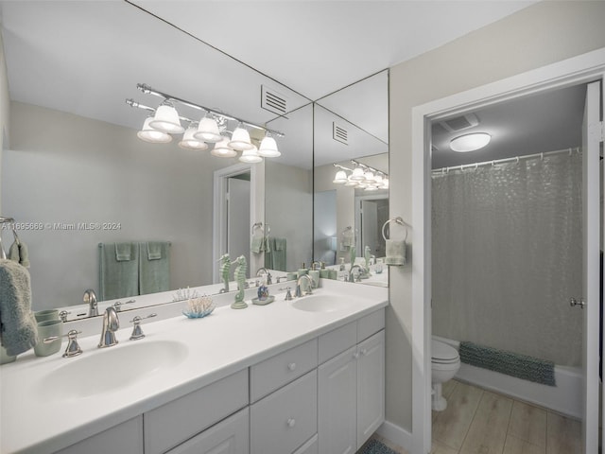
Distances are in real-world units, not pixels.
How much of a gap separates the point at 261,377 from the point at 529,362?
7.60 ft

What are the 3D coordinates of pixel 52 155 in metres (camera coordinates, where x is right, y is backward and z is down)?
(-1.03, -1.11, -0.29)

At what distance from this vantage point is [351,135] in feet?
6.95

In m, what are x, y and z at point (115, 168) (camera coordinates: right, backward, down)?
(-0.87, -1.26, -0.27)

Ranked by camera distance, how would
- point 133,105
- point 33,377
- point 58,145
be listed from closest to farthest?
1. point 33,377
2. point 58,145
3. point 133,105

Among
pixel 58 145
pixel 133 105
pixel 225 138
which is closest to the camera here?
pixel 58 145

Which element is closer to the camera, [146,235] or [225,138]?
[146,235]

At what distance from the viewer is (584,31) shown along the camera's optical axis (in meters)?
1.15

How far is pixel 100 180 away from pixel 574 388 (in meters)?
3.29

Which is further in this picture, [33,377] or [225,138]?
[225,138]

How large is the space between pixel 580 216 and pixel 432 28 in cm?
194

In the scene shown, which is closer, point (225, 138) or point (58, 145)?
point (58, 145)

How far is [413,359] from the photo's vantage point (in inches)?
64.5

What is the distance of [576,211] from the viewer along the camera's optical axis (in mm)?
2182

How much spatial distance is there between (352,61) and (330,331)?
1.61 metres

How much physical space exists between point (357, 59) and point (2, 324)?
197 centimetres

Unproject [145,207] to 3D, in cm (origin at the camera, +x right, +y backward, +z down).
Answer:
(-79, -135, -10)

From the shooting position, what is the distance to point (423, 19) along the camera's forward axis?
1.36m

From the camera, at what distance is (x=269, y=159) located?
204 cm

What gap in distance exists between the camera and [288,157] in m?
2.18

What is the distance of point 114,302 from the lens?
1258 millimetres

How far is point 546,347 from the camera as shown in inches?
87.4

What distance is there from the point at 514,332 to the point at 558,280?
57 cm
